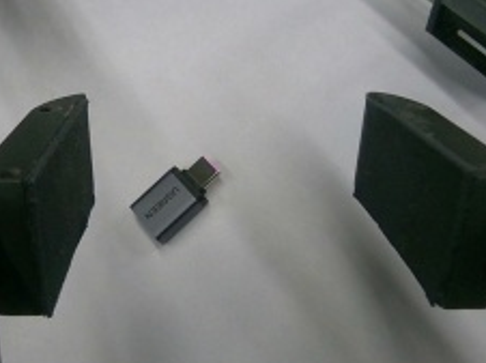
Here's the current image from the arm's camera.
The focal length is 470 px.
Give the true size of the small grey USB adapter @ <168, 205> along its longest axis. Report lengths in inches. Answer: 1.0 inches
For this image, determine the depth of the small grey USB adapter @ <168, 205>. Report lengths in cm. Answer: 13.2 centimeters
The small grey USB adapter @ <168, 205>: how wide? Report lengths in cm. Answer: 1.4 centimeters
